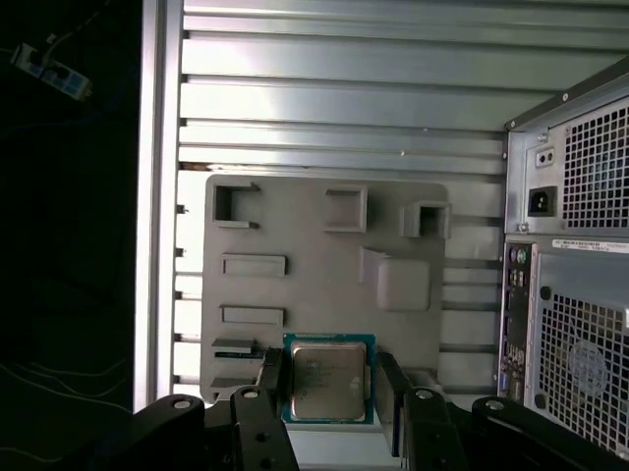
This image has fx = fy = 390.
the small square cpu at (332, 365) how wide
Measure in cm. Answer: 3.2 cm
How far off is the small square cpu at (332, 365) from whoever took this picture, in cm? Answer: 15.5 cm
